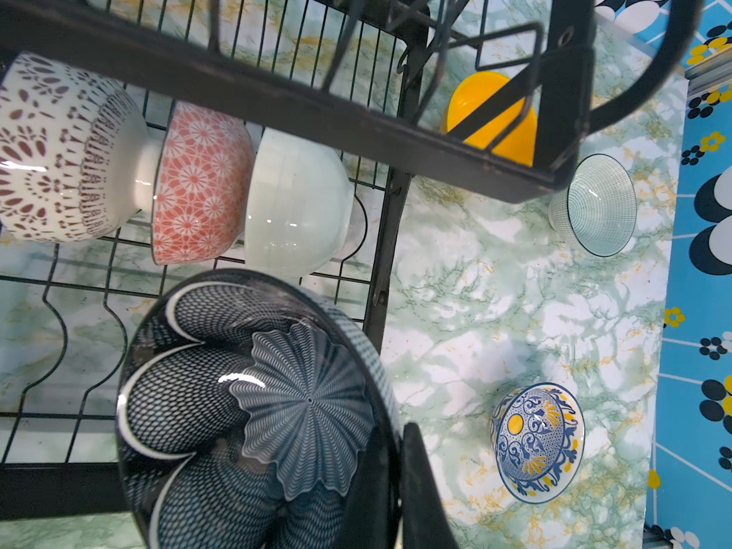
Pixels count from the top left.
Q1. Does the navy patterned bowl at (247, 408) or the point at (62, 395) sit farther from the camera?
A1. It's the point at (62, 395).

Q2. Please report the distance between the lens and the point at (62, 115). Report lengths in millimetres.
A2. 168 millimetres from the camera.

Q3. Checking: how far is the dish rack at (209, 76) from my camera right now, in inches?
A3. It's about 2.7 inches away.

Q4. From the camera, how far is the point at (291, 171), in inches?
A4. Close to 7.7 inches.

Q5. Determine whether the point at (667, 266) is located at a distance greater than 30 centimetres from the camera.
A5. yes

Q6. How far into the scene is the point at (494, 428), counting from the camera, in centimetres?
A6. Estimated at 33.8 centimetres.

